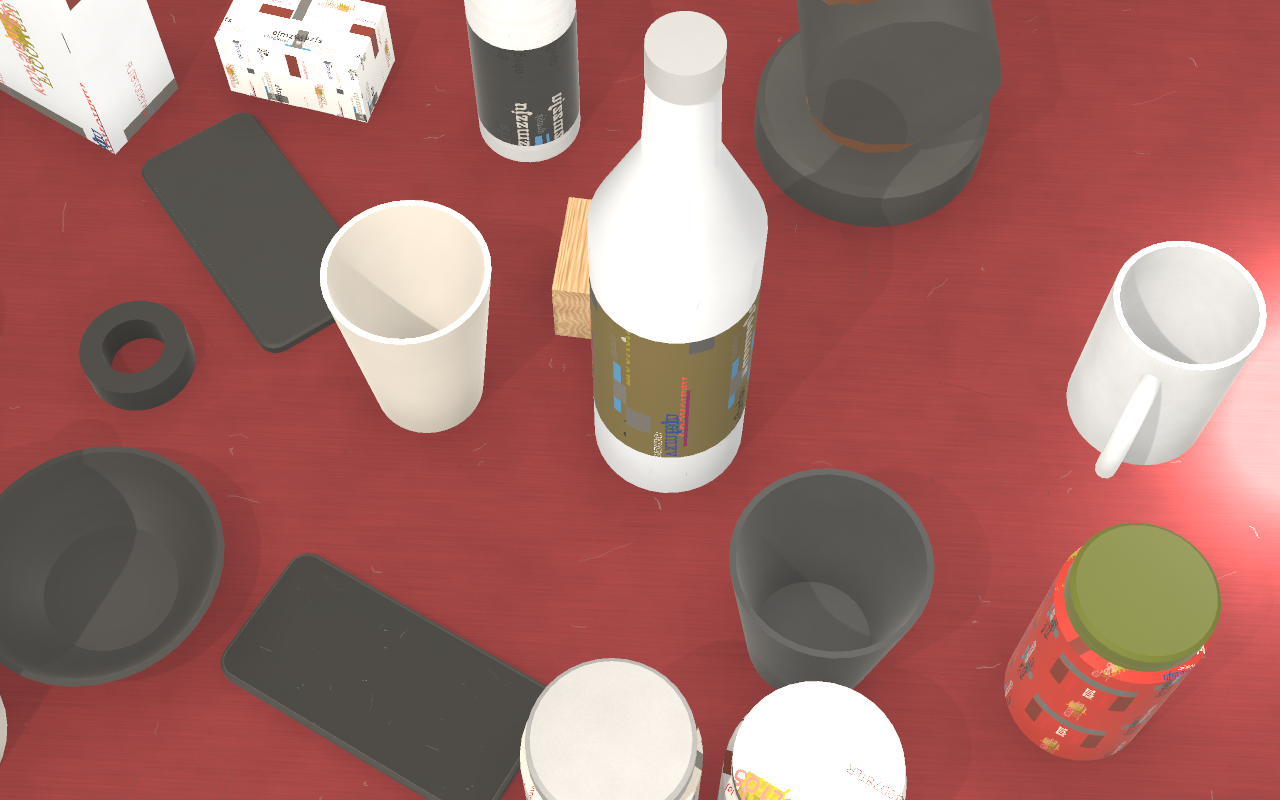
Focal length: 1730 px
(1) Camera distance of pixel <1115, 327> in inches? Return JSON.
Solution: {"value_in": 32.0}
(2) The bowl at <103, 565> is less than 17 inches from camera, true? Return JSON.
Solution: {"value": false}
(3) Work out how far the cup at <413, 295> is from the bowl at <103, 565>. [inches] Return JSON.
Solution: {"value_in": 8.0}
